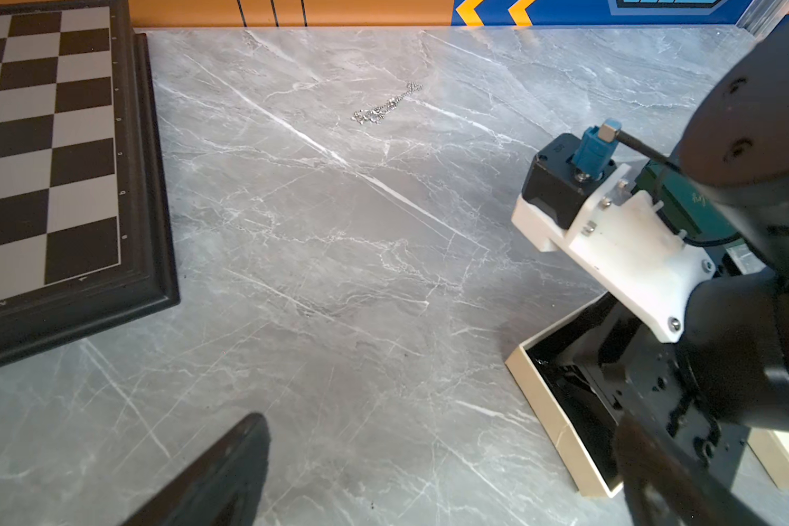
Work out how far left or right the chessboard seen at (59,223) is from the claw.

That's 23.7 cm to the left.

What distance separates the chessboard seen at (59,223) from the camera?

Roughly 21.8 cm from the viewpoint.

